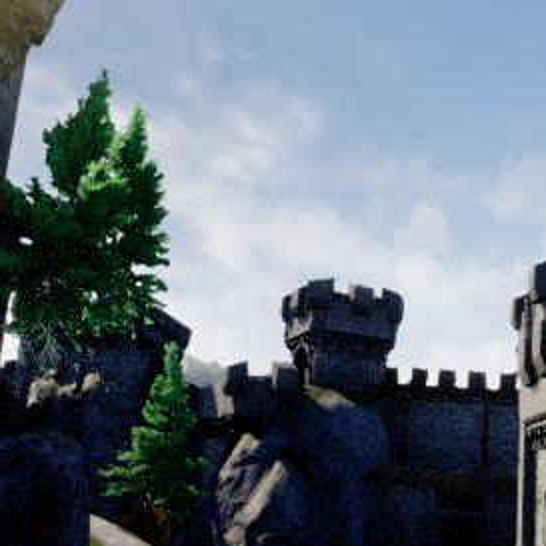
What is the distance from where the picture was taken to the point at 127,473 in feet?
116

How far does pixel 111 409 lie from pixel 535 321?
3202 cm

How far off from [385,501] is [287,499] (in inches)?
225

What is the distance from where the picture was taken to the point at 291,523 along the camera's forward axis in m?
31.5

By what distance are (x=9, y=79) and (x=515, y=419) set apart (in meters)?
34.3

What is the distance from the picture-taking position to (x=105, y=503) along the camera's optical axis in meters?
46.9

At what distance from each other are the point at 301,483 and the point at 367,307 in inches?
509

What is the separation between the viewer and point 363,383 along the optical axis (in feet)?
134

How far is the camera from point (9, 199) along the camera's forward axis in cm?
2581

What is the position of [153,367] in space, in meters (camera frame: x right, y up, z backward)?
(-10.53, -8.81, -57.33)

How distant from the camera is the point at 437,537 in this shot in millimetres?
32657

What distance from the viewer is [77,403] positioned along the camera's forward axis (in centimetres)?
2580

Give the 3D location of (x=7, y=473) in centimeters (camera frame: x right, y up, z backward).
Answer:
(-754, -584, -1822)

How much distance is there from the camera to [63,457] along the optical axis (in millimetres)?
19387

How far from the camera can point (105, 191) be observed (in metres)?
23.5

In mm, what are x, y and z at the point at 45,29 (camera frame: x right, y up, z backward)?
(-10532, 11086, -32554)
